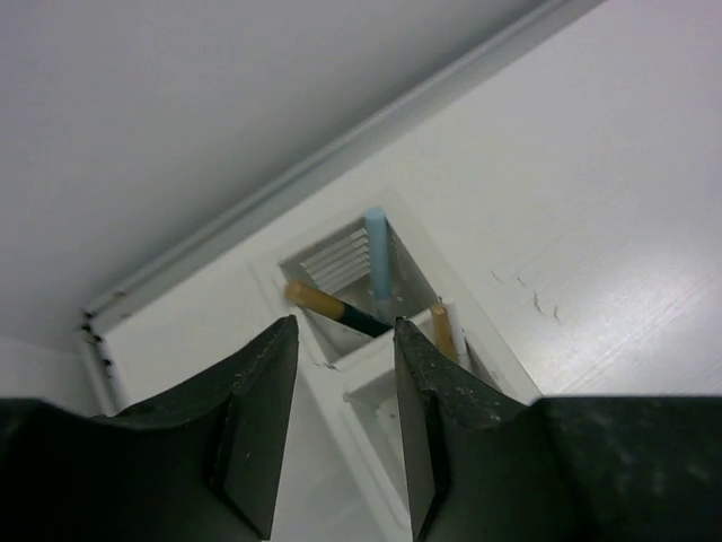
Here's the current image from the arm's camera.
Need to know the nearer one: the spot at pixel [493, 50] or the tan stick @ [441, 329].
The tan stick @ [441, 329]
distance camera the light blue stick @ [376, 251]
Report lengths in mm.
Approximately 288 millimeters
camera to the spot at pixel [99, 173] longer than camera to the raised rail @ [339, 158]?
No
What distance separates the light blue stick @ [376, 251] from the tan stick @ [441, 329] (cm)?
Approximately 7.7 centimeters
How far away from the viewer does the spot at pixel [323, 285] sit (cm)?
Approximately 32.7 centimeters
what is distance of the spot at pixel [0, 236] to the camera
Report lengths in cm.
Approximately 37.0 centimeters
